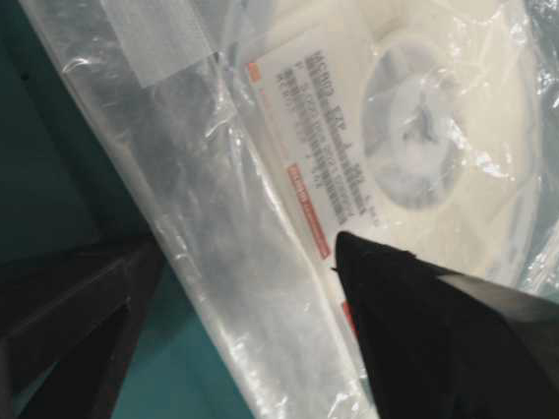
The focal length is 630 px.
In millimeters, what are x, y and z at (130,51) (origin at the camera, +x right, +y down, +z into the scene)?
(-33, -35, 138)

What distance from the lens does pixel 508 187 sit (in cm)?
24.9

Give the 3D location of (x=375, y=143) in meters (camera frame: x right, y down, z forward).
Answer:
(0.030, -0.020, 0.194)

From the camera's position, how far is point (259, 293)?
0.549 feet

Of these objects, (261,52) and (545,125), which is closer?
(261,52)

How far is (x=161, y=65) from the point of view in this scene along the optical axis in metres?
0.143

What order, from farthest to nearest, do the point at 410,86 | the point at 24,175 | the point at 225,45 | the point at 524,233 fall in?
the point at 524,233 > the point at 410,86 > the point at 225,45 > the point at 24,175

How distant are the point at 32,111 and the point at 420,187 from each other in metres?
0.129

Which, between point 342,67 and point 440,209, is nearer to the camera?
point 342,67

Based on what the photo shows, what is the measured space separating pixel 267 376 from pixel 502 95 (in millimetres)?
144

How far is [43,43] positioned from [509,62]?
18.1 centimetres

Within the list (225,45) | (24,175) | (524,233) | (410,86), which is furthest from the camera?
(524,233)

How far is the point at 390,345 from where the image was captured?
133 millimetres

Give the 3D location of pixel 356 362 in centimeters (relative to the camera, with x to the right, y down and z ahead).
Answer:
(2.4, 4.8, 19.5)

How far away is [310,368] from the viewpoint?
0.598 ft

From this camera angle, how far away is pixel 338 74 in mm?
181

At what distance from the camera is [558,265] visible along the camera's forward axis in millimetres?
285

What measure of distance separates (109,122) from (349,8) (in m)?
0.083

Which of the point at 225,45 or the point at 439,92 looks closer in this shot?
the point at 225,45

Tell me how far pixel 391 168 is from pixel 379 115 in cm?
1.8

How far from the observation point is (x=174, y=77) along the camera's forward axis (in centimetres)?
14.6

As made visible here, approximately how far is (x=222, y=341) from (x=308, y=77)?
0.075 meters

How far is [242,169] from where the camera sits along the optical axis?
16.1 centimetres
